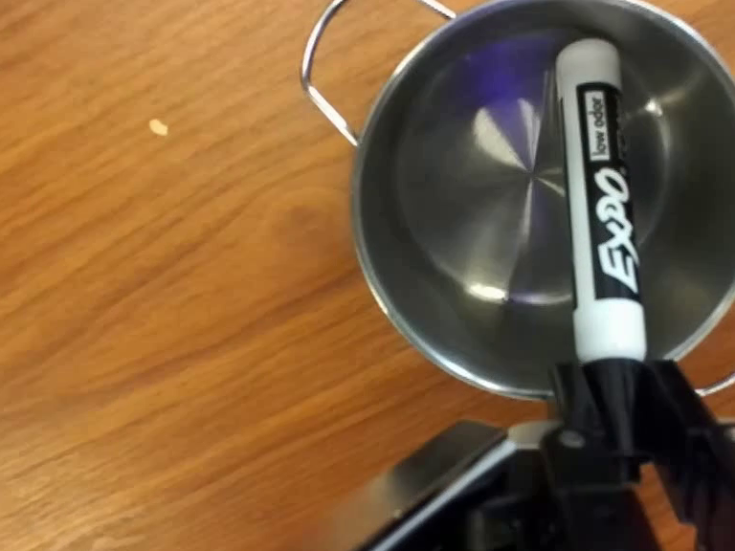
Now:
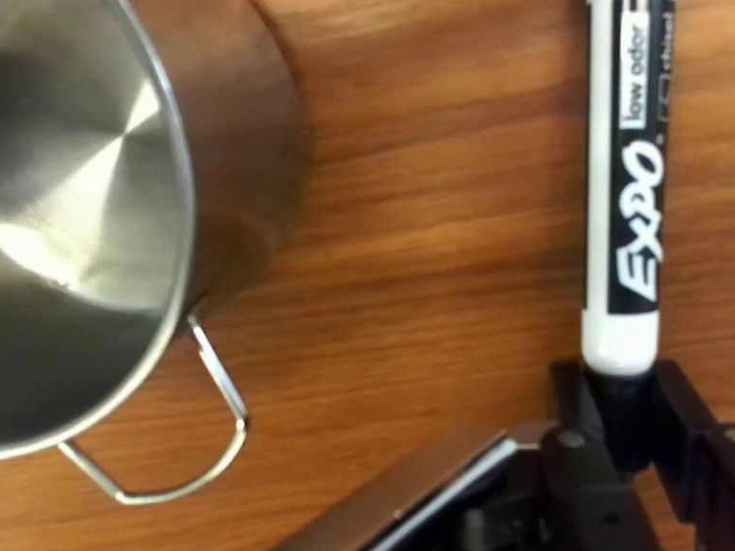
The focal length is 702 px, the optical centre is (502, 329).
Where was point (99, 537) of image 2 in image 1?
hidden
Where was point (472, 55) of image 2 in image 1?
out of view
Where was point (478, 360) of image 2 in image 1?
out of view
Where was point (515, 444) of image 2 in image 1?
on the gripper
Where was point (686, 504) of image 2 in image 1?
on the gripper
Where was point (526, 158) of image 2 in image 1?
out of view
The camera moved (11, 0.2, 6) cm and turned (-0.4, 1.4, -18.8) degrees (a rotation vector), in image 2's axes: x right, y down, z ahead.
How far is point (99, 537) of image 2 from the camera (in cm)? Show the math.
Same point in image 1: hidden, so can't triangulate
Depth by eye ≈ 21.1 cm
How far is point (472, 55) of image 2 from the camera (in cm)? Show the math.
Same point in image 1: out of view, so can't triangulate
Depth by eye ≈ 16.1 cm
